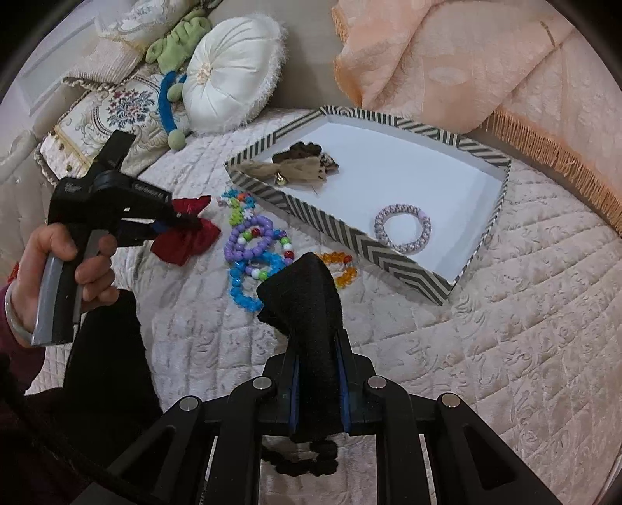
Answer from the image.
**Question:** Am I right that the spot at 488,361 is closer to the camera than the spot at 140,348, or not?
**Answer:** yes

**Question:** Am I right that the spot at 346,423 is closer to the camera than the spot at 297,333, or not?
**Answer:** yes

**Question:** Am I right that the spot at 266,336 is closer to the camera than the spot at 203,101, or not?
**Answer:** yes

